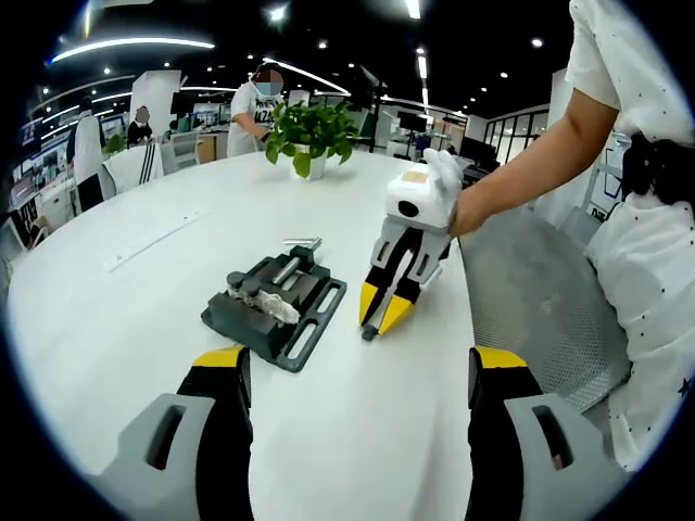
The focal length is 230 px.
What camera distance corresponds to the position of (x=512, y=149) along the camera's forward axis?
12.953 ft

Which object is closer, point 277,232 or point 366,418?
point 366,418

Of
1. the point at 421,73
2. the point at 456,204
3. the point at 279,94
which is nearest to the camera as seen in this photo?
the point at 456,204

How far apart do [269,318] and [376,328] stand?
120 mm

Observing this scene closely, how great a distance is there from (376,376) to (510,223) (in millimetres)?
368

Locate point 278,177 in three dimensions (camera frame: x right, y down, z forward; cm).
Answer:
(-29.1, -28.5, 80.1)

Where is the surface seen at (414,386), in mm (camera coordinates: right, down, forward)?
(60, 139, 204)

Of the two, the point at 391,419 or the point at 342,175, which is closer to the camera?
the point at 391,419

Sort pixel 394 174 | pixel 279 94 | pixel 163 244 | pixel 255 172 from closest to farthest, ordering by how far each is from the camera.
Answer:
pixel 163 244 < pixel 255 172 < pixel 394 174 < pixel 279 94

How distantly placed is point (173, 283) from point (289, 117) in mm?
671

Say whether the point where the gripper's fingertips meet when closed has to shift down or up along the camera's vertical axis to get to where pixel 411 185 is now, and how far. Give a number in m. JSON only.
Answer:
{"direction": "up", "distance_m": 0.126}

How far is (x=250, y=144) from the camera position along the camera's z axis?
4.727 feet

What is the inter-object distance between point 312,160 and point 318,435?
77.1 cm

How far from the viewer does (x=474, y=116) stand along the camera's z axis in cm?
516.6

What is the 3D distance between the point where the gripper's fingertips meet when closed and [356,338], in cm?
14.2

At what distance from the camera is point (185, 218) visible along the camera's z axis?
43.7 centimetres

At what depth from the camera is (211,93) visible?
4026mm

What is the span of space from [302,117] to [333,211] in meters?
0.39

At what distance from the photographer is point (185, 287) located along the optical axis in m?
0.27

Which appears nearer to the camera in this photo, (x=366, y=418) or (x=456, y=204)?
(x=366, y=418)

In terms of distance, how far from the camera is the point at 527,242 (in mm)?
301

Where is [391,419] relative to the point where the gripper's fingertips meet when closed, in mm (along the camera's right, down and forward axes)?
(29, 96, 55)

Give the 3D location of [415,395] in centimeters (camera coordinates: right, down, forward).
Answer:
(6.0, 14.4, 19.5)

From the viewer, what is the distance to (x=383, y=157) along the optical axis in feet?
5.30

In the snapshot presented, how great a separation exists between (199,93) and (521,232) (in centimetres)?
687.8

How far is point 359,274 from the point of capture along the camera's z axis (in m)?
0.36

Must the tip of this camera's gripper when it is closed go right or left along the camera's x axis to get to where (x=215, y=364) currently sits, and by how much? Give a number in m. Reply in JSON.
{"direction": "left", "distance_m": 0.065}
